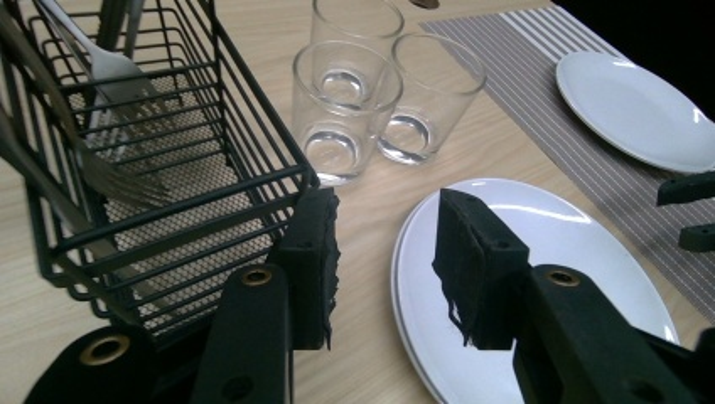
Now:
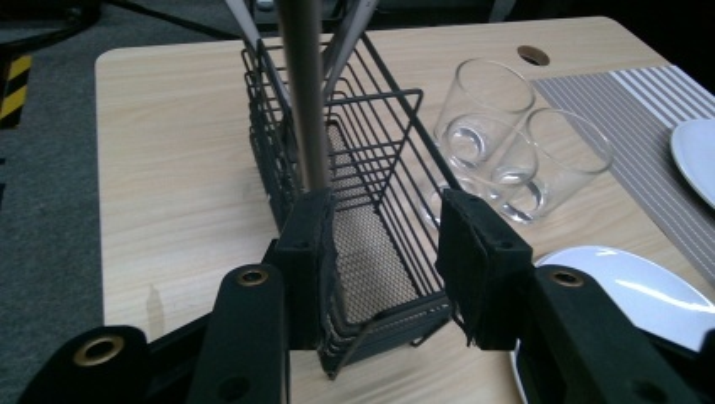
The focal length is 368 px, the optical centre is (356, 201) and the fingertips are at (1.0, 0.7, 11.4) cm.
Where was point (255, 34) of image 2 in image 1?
out of view
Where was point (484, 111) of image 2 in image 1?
[349, 40]
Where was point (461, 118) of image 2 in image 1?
[332, 59]
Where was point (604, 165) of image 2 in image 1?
[478, 85]
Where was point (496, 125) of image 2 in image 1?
[369, 60]
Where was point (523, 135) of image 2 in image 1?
[390, 61]
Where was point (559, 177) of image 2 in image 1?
[438, 107]
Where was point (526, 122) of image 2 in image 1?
[394, 47]
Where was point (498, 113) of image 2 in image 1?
[364, 41]
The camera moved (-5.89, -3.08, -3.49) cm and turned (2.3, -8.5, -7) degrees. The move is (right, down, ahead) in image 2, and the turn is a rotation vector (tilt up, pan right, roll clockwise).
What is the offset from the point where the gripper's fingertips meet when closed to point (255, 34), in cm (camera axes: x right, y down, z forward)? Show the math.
Match in image 1: out of view, so can't triangulate
Depth by eye ≈ 22.0 cm
Right of the camera = (x - centre x) * depth / focal length = (255 - 356) * 22.0 / 368 = -6.0 cm
Down from the camera = (y - centre y) * depth / focal length = (34 - 201) * 22.0 / 368 = -10.0 cm
From the fingertips = (right, down, depth) - fingertips = (-6.0, -10.0, 22.0) - (1.0, 0.7, 11.4) = (-7.0, -10.7, 10.6) cm
Between the fingers? no
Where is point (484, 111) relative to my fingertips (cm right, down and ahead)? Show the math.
Match in image 1: (349, 40)
Lens distortion: small
Without the rotation = (349, 40) rotated by (-2.3, 8.5, 7) degrees = (422, 59)
Shift in x = 422 - 484 = -62 px
Pixels from centre = 422 - 356 = 66 px
Depth = (focal length * move right - pixels from centre * move ahead) / shift = (368 * (-5.89) - 66 * (-3.49)) / (-62) = (-2167.52 - (-230.34)) / (-62) = -1937.18 / (-62) = 31.2 cm
Right of the camera = (x - centre x) * depth / focal length = (484 - 356) * 31.2 / 368 = 10.9 cm
Down from the camera = (y - centre y) * depth / focal length = (111 - 201) * 31.2 / 368 = -7.6 cm
From the fingertips = (right, down, depth) - fingertips = (10.9, -7.6, 31.2) - (1.0, 0.7, 11.4) = (9.9, -8.3, 19.8) cm
Between the fingers? no
